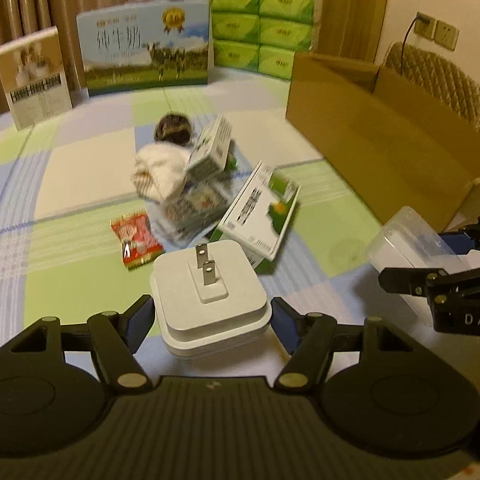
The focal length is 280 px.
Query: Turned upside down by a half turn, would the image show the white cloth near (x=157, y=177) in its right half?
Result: yes
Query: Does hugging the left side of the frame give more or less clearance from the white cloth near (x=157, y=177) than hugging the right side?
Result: less
